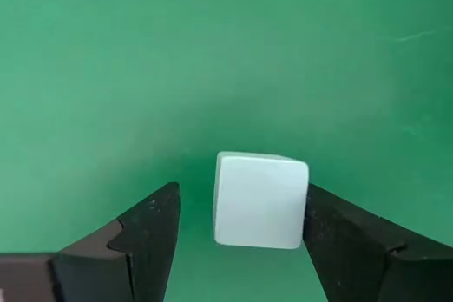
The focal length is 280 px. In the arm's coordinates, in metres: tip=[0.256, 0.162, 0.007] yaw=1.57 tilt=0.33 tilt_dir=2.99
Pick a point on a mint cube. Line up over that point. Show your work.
Mint cube: pixel (261, 201)
Where the gripper would land: (236, 197)
Offset right in the image ~ 0.007 m
Offset up in the image ~ 0.001 m
Image right, in the arm's axes = (cos(yaw), sin(yaw)) = (cos(1.57), sin(1.57)) = (0.001, 1.000)
Image up, in the arm's axes = (-sin(yaw), cos(yaw)) = (-1.000, 0.001)
Move = offset right * image right + offset up * image up = 0.007 * (0.001, 1.000) + 0.001 * (-1.000, 0.001) = (-0.001, 0.007) m
Goal = tip + move = (0.256, 0.162) + (-0.001, 0.007) = (0.255, 0.169) m
Distance to move = sqrt((-0.001)**2 + 0.007**2) = 0.007 m
Lined up before moving (within 0.02 m)? 0.007 < 0.02, so yes
